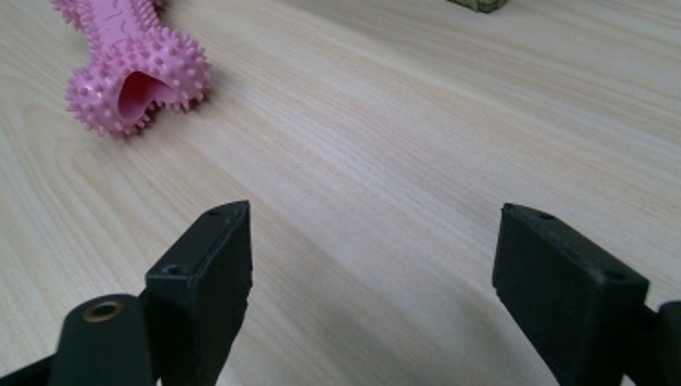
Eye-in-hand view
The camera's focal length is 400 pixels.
### What's the distance to the surface at (632, 52) from the camera position?
6.2 inches or so.

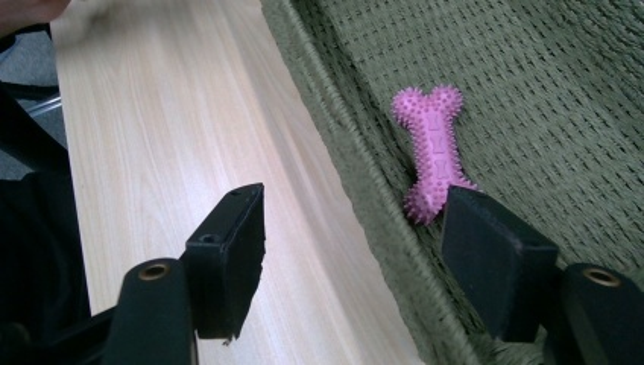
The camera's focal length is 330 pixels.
### What's the distance to the surface at (637, 128) from the camera position?
10.7 inches or so.

